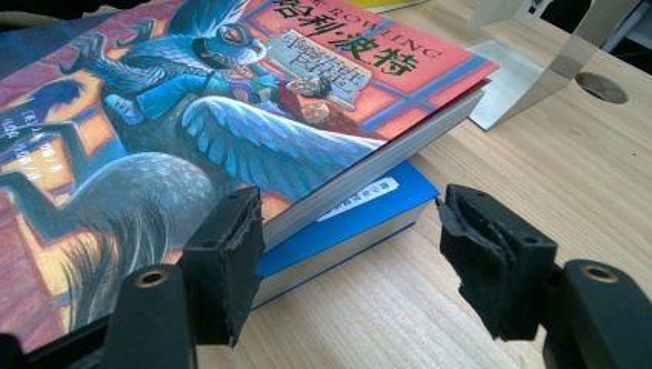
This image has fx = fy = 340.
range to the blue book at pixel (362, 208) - 14.8 cm.
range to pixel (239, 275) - 7.6 cm.
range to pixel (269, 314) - 14.7 cm.
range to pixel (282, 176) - 12.7 cm.
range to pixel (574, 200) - 21.9 cm.
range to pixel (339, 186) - 13.6 cm.
